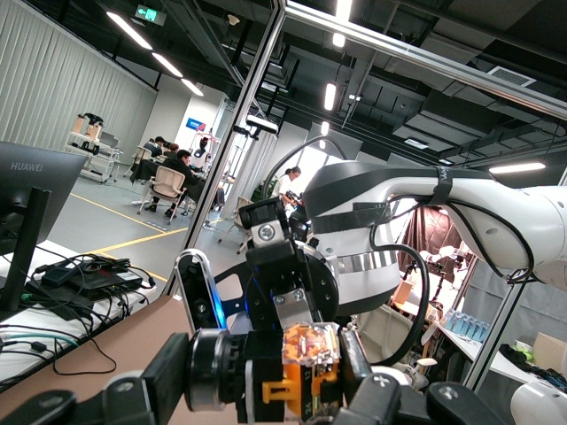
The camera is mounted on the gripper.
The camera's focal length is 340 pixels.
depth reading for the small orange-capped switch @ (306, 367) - 143mm
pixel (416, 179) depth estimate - 438mm
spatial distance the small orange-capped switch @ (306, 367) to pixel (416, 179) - 352mm
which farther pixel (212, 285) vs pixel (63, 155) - pixel (63, 155)
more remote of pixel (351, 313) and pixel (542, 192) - pixel (542, 192)
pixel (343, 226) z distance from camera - 411mm
